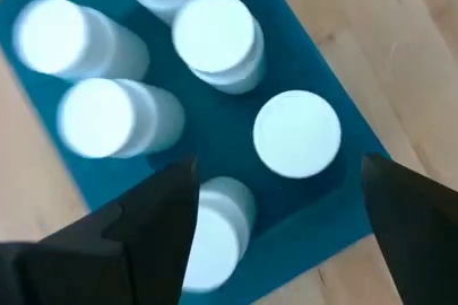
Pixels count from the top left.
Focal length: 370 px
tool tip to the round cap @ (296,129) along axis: 3.5 cm
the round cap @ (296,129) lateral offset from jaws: 0.9 cm to the right
